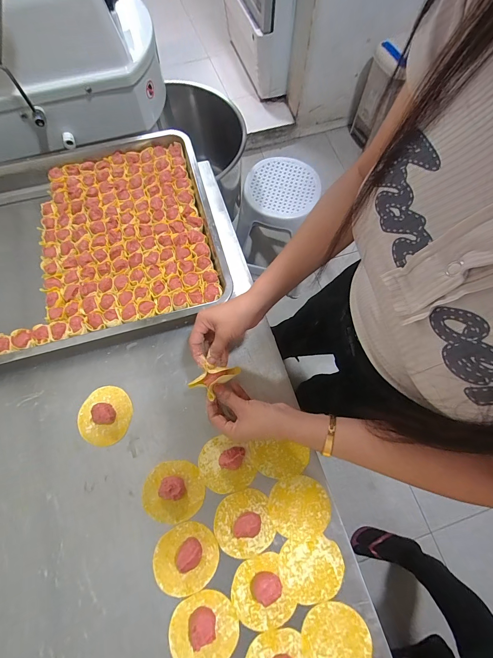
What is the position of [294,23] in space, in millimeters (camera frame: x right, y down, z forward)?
(204, -1305, 1266)

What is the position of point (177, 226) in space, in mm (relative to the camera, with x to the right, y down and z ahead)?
(-125, -185, 538)

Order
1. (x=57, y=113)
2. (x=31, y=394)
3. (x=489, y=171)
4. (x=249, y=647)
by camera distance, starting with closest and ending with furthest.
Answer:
(x=489, y=171) < (x=249, y=647) < (x=31, y=394) < (x=57, y=113)

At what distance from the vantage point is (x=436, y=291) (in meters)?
0.190

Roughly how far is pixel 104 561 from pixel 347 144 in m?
2.052

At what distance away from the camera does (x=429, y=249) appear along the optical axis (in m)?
0.192

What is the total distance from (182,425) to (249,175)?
91.8cm

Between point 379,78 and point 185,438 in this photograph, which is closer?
point 185,438

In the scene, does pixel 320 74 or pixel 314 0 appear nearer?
pixel 314 0

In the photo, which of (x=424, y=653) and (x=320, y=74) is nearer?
(x=424, y=653)

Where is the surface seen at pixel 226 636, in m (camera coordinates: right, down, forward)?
(-0.026, 0.390, 0.376)

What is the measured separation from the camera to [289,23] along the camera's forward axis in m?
1.281

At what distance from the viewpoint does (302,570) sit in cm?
39.8

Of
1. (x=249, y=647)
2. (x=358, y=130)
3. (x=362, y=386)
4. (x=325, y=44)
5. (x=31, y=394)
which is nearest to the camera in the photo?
(x=249, y=647)

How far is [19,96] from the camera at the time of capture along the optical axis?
585 mm

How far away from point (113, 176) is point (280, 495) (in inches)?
24.87

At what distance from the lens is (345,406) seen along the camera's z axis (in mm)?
824

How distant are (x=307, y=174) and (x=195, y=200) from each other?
0.638m

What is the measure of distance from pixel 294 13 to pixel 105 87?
112.4 cm

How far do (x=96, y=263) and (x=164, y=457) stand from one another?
34.2cm

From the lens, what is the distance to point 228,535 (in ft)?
1.345

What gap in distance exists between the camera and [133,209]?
1.811 feet

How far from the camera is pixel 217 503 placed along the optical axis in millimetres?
421
